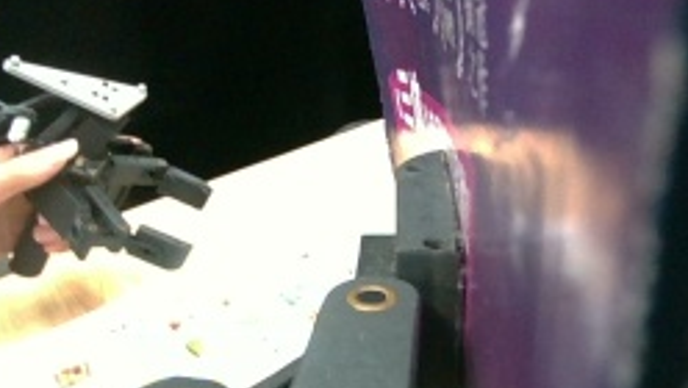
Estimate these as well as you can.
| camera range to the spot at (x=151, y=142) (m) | 1.6 |
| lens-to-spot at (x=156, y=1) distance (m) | 1.4 |
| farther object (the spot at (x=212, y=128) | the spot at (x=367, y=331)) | spot at (x=212, y=128) |
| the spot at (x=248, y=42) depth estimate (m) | 1.6 |
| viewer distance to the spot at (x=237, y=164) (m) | 1.8 |
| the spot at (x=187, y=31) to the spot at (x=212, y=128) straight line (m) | 0.3 |
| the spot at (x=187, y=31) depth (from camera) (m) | 1.5 |
